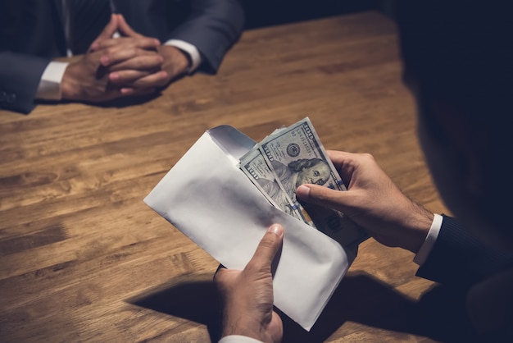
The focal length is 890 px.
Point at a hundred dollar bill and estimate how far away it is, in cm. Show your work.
Position in the image: (309, 168)
Edge pixels: (281, 130), (351, 247)
Size in the image = sqrt((351 - 281)^2 + (247 - 130)^2) = 136 px
Actual size: about 15.7 cm
Distance = focal length * actual size / size in the image = 890 * 15.7 / 136 = 102.7 cm
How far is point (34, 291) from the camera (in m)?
0.995
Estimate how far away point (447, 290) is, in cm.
102.9
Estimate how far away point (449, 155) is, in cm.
86.2
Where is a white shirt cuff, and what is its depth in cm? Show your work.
Position in the image: (429, 240)
Edge pixels: (418, 264), (440, 215)
Size in the image = sqrt((440 - 418)^2 + (264 - 215)^2) = 54 px
Actual size: about 6.3 cm
Distance = focal length * actual size / size in the image = 890 * 6.3 / 54 = 103.8 cm
